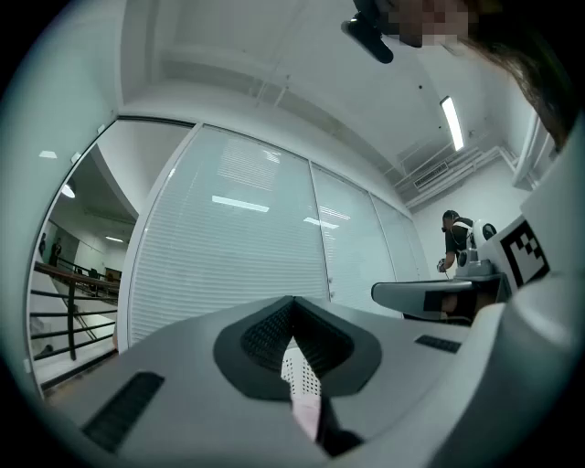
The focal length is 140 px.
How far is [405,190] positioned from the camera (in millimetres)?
3122

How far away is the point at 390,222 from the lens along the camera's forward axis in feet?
6.57

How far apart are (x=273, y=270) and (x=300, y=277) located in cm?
17.6

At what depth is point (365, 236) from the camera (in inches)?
54.48

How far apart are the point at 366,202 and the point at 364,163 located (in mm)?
1240

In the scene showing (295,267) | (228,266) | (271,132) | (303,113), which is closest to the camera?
(228,266)

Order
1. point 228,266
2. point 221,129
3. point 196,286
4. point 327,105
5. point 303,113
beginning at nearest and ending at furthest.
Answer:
1. point 196,286
2. point 228,266
3. point 221,129
4. point 327,105
5. point 303,113

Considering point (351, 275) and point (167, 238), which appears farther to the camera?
point (351, 275)

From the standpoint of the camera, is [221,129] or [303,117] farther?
[303,117]

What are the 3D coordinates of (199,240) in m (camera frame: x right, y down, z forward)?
(-0.468, 0.044, 0.616)

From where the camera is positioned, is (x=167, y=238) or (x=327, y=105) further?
(x=327, y=105)

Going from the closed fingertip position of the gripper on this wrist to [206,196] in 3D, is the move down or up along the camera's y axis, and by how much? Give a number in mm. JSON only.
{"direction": "up", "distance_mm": 258}

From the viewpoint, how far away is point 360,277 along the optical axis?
1.09 metres

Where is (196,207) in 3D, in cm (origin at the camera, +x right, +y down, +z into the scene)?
(-52.9, -13.9, 66.6)

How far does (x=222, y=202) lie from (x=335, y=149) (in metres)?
1.98

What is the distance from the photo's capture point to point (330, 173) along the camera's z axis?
1.54 metres

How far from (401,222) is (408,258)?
2.747 ft

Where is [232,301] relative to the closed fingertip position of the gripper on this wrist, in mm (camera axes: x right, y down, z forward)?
(-296, 278, 480)

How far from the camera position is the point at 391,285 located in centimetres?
11.8

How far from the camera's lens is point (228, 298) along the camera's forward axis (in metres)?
0.59

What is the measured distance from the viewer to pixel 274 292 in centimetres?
70.4

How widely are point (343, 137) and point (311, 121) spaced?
660 millimetres

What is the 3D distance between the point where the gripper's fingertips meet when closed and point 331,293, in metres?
0.87

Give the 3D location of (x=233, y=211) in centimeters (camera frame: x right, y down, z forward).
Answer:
(-34.8, -12.1, 76.8)

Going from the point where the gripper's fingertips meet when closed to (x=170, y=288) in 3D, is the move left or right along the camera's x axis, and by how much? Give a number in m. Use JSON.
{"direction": "left", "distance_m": 0.553}

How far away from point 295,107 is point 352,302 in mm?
2552

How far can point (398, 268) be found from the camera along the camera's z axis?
156.5cm
